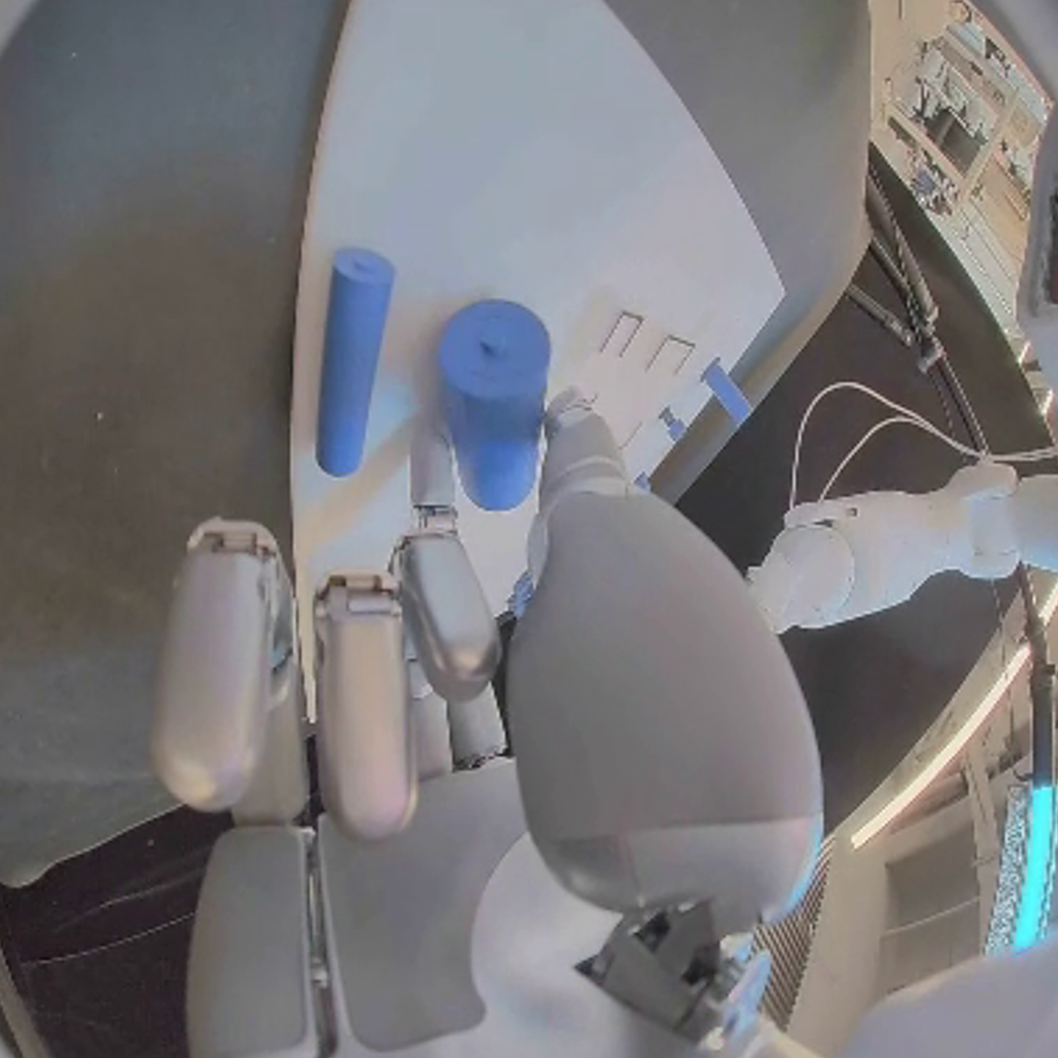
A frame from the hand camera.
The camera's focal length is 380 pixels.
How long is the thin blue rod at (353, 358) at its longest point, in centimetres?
4.9
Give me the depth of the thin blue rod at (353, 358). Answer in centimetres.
7.9
